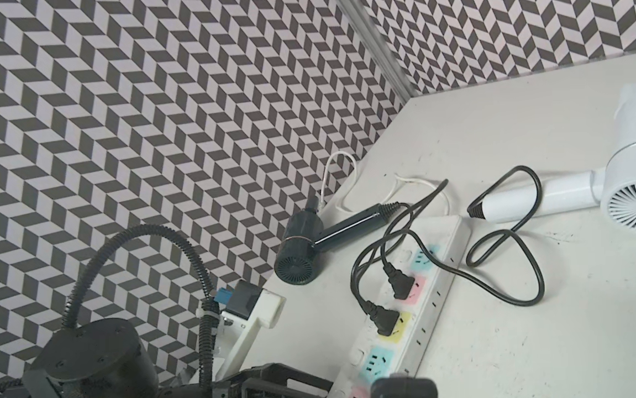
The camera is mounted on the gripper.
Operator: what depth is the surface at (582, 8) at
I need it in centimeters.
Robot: 45.3 centimeters
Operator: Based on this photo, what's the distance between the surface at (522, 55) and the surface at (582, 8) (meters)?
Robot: 0.115 meters
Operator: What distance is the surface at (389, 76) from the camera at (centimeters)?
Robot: 83.1 centimeters
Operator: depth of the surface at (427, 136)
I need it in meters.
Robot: 0.643 meters
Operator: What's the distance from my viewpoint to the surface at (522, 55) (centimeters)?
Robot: 56.5 centimeters
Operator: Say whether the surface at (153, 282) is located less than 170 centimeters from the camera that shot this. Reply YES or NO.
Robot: YES
